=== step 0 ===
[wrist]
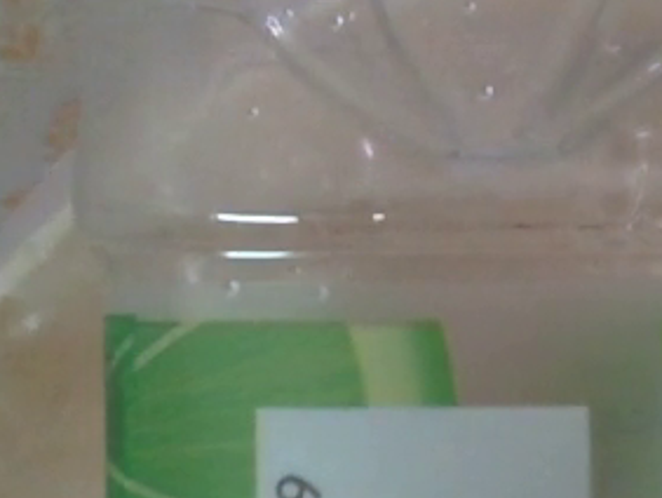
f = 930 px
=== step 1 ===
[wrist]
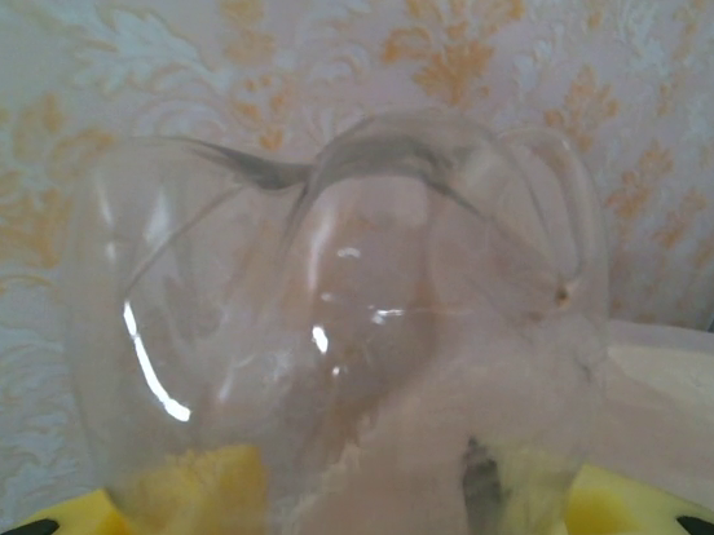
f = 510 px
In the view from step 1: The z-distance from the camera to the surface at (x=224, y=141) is 0.147 m.
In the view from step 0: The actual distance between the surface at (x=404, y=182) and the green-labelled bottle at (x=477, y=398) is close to 0.016 m.
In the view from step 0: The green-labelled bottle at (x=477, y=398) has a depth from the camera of 0.056 m.
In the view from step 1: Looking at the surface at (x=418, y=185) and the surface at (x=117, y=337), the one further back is the surface at (x=418, y=185).
